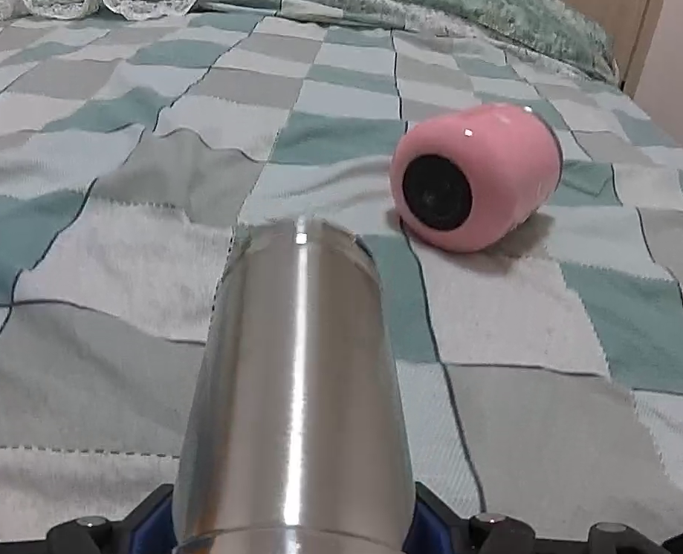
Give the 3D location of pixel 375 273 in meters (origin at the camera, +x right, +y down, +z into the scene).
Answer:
(0.012, -0.001, 0.189)

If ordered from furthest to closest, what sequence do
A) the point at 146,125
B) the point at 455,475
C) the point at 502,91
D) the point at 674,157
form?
the point at 502,91
the point at 674,157
the point at 146,125
the point at 455,475

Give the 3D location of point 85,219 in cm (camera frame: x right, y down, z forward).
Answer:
(-14.3, -3.6, 28.9)

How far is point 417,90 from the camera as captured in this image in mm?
617

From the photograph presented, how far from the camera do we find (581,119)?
24.68 inches

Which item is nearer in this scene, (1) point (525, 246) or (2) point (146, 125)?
(1) point (525, 246)

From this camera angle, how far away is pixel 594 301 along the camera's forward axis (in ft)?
1.01

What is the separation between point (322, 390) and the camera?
12.7 cm

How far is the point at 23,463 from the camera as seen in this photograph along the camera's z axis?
157mm

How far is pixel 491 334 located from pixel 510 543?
0.613 ft

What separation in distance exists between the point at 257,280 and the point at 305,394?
50 mm

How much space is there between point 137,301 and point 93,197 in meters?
0.10

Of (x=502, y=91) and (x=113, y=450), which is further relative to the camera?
(x=502, y=91)

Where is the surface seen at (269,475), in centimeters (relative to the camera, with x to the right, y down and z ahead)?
(-1.4, 4.0, 10.6)

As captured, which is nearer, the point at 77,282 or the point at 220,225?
the point at 77,282

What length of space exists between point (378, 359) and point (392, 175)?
0.20 metres

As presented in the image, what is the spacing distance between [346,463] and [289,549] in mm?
25

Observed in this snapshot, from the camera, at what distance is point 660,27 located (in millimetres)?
1925

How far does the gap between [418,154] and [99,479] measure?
238mm

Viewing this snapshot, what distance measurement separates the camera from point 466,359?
0.813ft

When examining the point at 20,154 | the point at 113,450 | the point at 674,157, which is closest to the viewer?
the point at 113,450

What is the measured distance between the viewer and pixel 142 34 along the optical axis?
0.68 meters

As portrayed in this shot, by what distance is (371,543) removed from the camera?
3.83 inches
